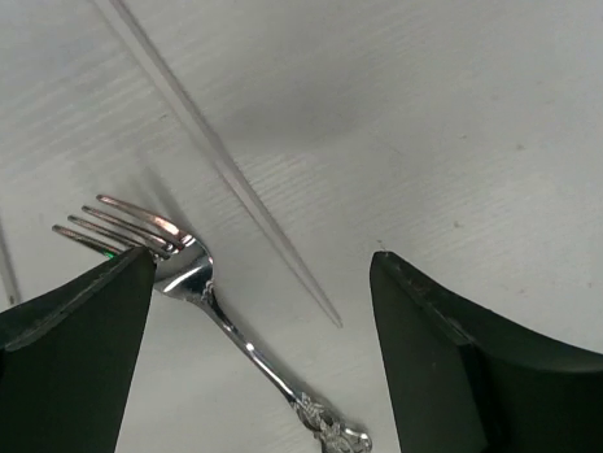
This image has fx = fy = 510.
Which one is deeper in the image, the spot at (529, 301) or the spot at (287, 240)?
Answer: The spot at (529, 301).
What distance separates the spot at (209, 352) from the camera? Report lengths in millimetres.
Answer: 220 mm.
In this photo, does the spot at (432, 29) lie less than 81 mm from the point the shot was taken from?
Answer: No.
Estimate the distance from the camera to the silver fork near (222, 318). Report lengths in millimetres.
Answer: 212 mm.
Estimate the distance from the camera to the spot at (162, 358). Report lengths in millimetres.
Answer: 216 mm.
